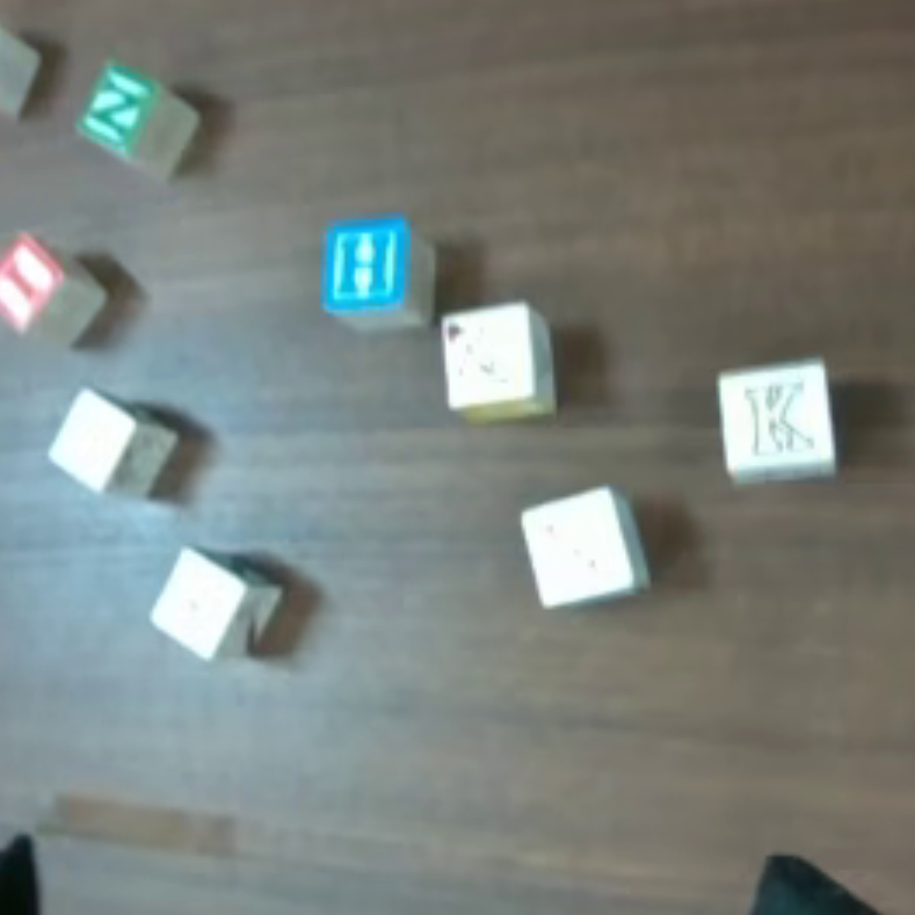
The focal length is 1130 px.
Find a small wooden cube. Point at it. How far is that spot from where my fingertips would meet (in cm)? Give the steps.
Where the fingertips would meet: at (390, 908), depth: about 9.5 cm
Small wooden cube: at (499, 370), depth: about 36.3 cm
Ahead = object depth - fingertip depth = 36.3 - 9.5 = 26.8 cm
Right of the fingertips: about 3.4 cm
Down from the fingertips: about -7.4 cm
Total distance = sqrt(ahead^2 + right^2 + down^2) = sqrt(26.8^2 + 3.4^2 + (-7.4)^2) = 28.0 cm
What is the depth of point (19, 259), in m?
0.443
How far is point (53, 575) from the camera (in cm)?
45.7
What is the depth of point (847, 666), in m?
0.342
